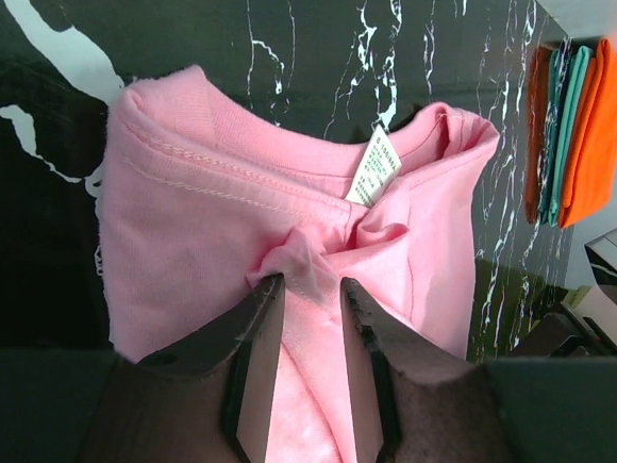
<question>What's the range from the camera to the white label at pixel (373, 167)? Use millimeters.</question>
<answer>181</answer>
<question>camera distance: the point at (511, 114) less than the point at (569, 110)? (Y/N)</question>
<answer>Y.</answer>
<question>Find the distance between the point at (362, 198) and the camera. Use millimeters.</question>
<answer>176</answer>
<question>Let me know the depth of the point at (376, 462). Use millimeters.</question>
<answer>70</answer>
